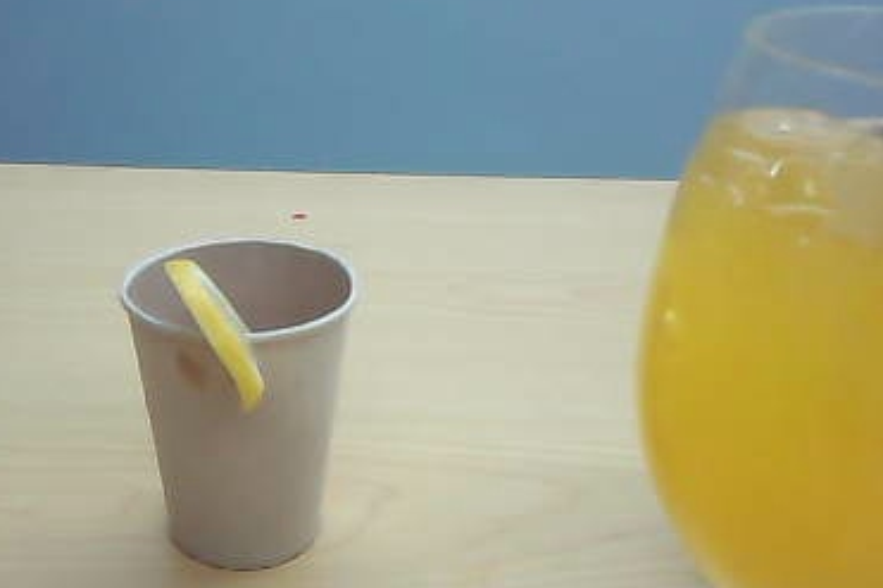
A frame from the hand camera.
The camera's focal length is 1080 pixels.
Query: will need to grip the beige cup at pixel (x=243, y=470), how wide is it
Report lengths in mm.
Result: 59 millimetres
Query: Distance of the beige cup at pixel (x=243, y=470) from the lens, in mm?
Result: 335 millimetres
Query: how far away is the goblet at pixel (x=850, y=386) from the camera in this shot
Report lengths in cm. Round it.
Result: 15 centimetres
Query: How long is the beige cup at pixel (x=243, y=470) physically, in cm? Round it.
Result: 11 centimetres
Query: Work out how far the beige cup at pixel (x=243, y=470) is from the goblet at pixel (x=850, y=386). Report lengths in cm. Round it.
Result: 21 centimetres
